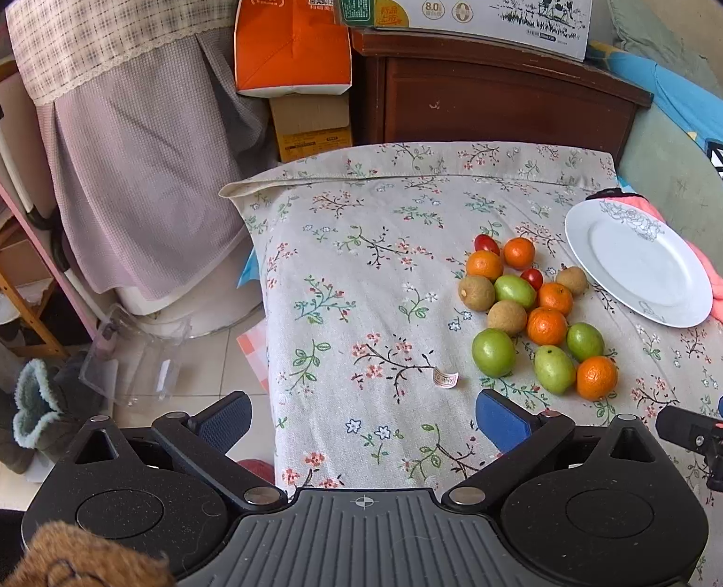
From the viewpoint of this photo, pixel (x=242, y=492) is 6.0 centimeters away.
In this photo, of pixel (x=217, y=328) and pixel (x=643, y=204), the more distant one is pixel (x=217, y=328).
In this image, the depth of pixel (x=92, y=205) is roughly 38.1 centimeters.
The camera is separated from pixel (x=268, y=134) by 54.1 centimeters.
The camera sees pixel (x=318, y=467) at a depth of 18.6 centimeters.
Pixel (x=643, y=204) and pixel (x=268, y=134) are 59.1 centimeters apart.
The depth at pixel (x=205, y=433) is 9.8 centimeters.
